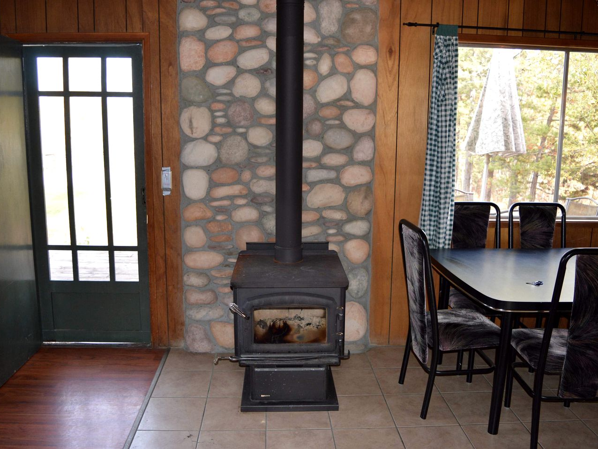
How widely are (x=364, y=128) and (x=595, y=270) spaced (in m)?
1.55

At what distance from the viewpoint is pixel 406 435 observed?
2317mm

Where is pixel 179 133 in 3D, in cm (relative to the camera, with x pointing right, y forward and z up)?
(-75, 296, 57)

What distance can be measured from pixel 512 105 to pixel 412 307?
1639 mm

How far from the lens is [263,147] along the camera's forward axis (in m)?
2.97

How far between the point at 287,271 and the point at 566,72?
2393 millimetres

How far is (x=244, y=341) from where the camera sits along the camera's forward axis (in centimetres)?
246

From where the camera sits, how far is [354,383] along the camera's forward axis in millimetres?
2805

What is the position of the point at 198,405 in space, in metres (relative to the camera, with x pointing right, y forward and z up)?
(-0.54, 2.54, -0.97)

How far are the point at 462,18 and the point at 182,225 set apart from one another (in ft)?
7.23

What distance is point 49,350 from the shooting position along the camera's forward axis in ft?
10.4

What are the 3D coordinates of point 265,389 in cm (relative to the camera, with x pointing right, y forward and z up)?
(-18, 251, -87)

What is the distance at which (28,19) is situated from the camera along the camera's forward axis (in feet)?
9.46

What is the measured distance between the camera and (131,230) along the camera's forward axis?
3.11 m

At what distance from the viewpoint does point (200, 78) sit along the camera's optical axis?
2892 millimetres

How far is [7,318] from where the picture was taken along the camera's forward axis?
276cm

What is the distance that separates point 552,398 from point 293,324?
4.04ft

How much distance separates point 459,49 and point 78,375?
3.18m

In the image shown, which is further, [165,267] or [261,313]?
[165,267]

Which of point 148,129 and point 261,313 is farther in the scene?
point 148,129

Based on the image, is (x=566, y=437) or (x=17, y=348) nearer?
(x=566, y=437)
